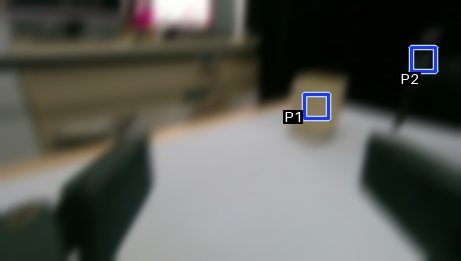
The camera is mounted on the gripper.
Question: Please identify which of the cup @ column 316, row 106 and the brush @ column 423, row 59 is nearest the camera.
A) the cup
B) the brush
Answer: B)

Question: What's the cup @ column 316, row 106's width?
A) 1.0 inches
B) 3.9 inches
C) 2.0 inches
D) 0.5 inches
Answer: B)

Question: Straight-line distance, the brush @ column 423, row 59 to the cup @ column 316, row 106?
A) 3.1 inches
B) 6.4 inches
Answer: B)

